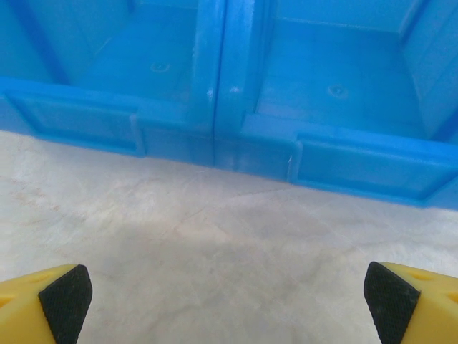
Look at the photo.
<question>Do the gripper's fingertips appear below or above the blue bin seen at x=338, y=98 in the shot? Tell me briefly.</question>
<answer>The gripper's fingertips appear below the blue bin seen at x=338, y=98 in the shot.</answer>
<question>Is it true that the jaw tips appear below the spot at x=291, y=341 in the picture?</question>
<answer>No.</answer>
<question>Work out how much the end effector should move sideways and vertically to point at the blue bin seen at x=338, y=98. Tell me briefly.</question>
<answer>9.0 centimeters to the right and 2.8 centimeters up, roughly.</answer>
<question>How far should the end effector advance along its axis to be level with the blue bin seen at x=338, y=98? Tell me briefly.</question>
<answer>15.7 centimeters more.</answer>
